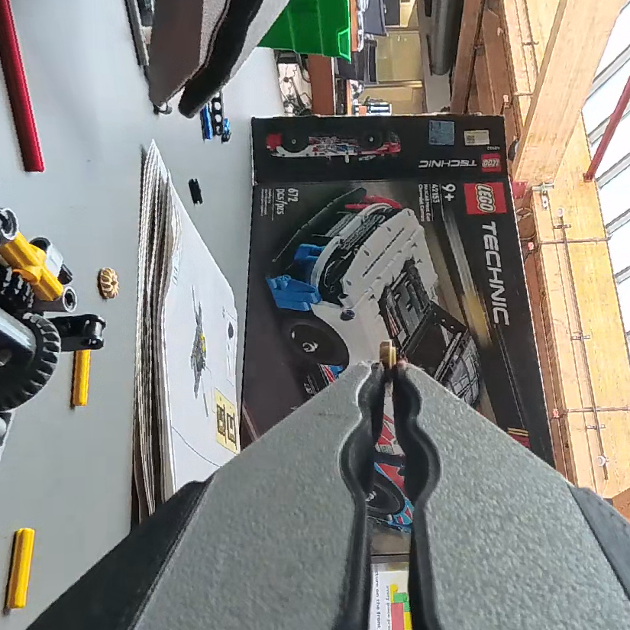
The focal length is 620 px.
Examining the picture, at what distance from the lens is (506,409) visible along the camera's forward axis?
51.2cm

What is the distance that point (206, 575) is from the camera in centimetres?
7.7

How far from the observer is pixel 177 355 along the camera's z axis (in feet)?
1.17

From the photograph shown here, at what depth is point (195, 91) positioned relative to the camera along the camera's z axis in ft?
0.95

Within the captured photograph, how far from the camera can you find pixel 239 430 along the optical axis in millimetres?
521

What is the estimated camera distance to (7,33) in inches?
8.71

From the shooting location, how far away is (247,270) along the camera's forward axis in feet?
2.01

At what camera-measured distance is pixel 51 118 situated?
251 mm
